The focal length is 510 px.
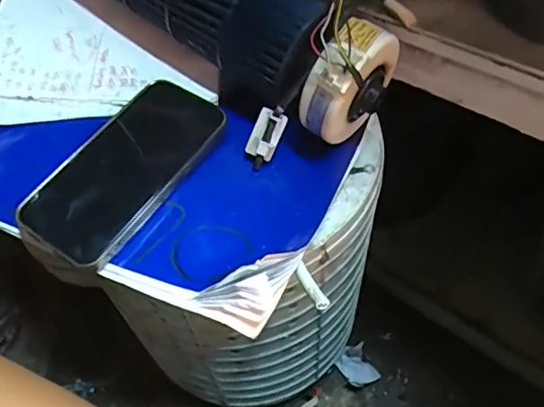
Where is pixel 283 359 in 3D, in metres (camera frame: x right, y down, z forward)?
(0.011, 0.152, 0.495)

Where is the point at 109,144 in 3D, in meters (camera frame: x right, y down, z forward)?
(-0.125, -0.046, 0.394)

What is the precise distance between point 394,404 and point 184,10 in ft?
1.681

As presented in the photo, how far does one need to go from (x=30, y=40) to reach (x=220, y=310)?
0.319m

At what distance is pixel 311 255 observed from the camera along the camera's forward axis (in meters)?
0.361

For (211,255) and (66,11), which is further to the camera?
(66,11)

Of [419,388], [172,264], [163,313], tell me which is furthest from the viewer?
[419,388]

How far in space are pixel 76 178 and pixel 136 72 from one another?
128 mm

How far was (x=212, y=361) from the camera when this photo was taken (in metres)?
0.473

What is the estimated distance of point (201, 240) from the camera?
35.6cm

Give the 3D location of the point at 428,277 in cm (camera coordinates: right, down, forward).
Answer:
(20.8, 9.8, 67.5)

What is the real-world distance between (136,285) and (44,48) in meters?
0.251

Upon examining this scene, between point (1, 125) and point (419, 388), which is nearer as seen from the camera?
point (1, 125)

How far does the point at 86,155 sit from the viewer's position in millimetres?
388

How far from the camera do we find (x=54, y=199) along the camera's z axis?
0.370 m

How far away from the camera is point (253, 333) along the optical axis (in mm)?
315

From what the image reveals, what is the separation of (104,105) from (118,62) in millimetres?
59

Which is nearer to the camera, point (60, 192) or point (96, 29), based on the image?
point (60, 192)

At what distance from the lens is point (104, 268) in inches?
13.55

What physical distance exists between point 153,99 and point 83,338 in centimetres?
50.3

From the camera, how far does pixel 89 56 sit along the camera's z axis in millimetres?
451

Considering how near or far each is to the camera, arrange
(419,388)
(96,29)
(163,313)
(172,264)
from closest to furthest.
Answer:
(172,264), (163,313), (96,29), (419,388)

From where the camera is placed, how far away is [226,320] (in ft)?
1.023
